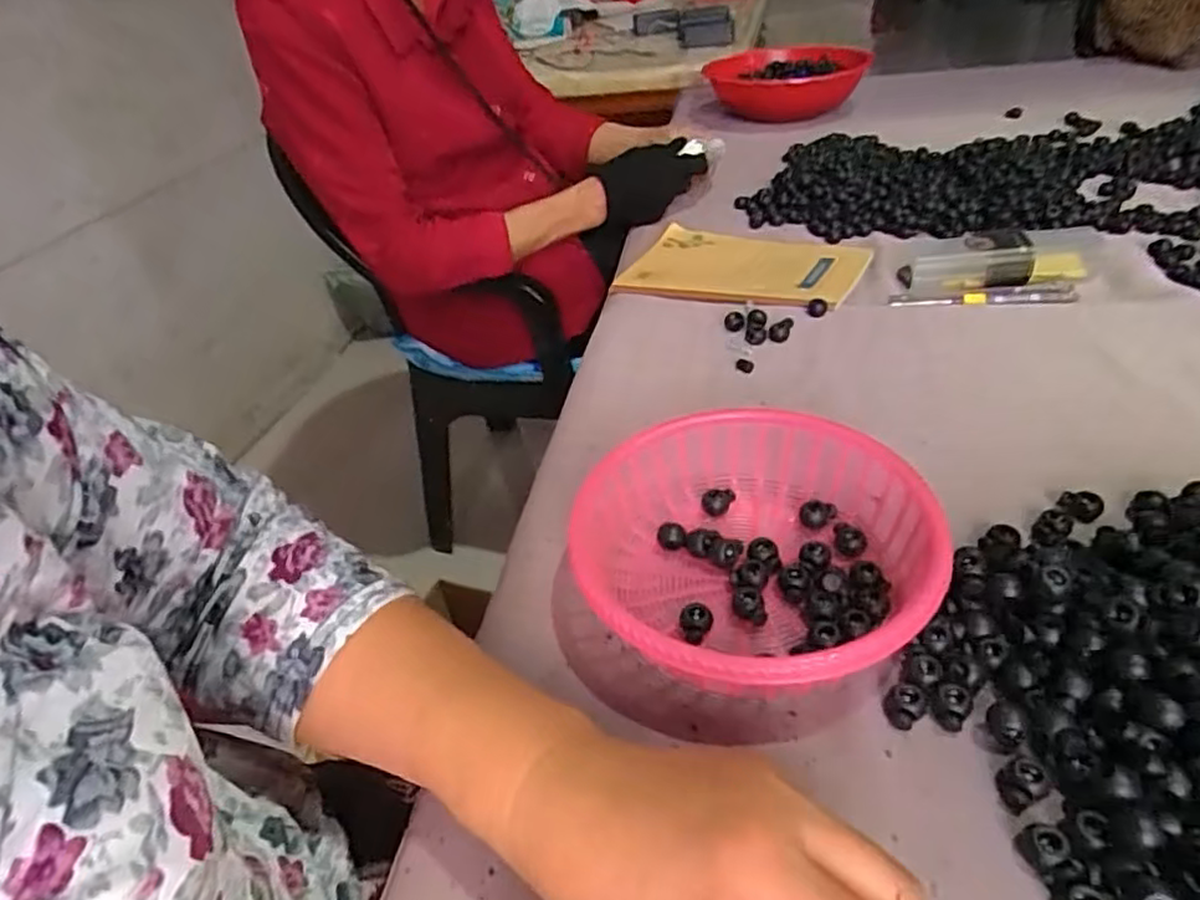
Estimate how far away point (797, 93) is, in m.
1.082
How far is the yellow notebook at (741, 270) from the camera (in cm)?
67.7
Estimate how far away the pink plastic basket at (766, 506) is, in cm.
36.0
